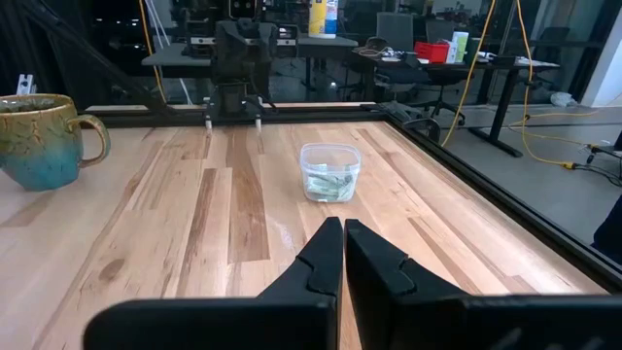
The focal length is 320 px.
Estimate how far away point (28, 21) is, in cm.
56.0
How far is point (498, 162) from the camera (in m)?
2.723
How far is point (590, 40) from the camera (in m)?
3.696
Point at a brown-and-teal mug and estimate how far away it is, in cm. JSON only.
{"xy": [40, 141], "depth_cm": 38.4}
